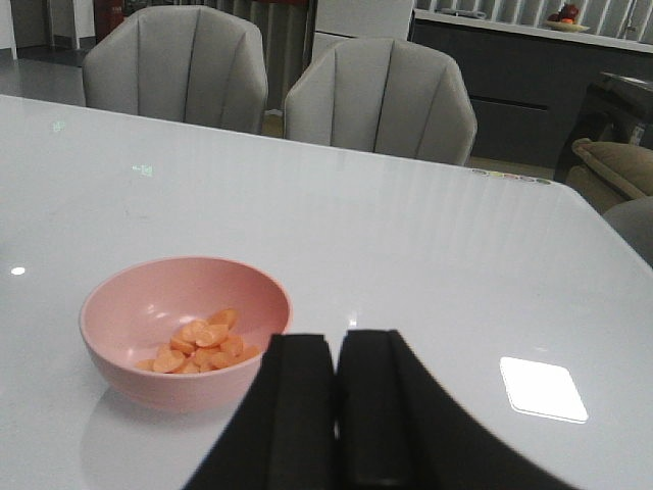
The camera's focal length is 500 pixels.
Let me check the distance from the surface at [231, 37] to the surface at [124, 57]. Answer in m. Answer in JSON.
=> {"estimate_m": 0.279}
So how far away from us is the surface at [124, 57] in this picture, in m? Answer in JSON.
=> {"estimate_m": 1.310}
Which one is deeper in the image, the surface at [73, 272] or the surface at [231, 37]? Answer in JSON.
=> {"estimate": "surface at [231, 37]"}
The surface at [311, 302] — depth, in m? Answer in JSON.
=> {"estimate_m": 0.464}
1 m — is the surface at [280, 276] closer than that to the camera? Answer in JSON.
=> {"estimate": true}
